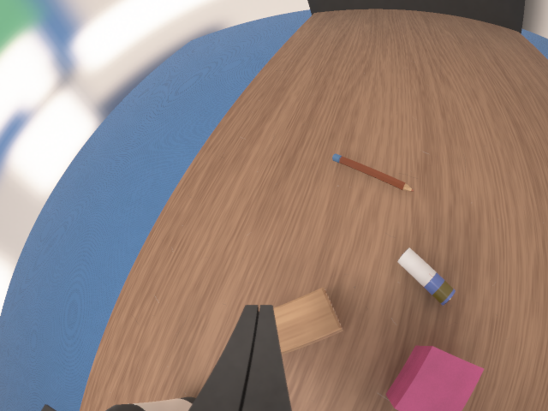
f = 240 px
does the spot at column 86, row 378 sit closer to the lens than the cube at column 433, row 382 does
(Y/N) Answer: N
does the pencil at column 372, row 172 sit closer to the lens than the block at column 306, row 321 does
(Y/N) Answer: N
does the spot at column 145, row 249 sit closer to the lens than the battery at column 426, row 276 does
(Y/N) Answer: N
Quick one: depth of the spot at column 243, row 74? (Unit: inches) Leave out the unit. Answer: 85
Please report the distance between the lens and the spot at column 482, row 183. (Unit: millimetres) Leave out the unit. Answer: 167
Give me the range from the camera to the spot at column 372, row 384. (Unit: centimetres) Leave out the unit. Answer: 12
